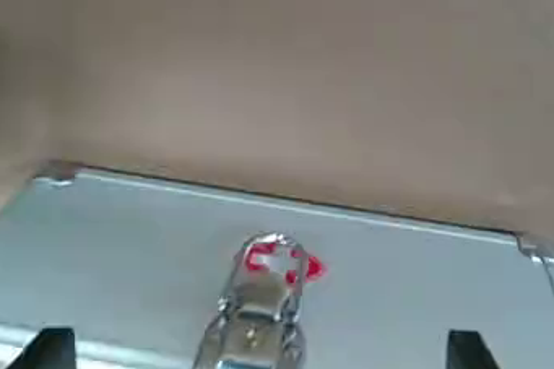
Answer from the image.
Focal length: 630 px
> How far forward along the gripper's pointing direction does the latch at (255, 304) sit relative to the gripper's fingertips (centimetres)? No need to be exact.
6 cm
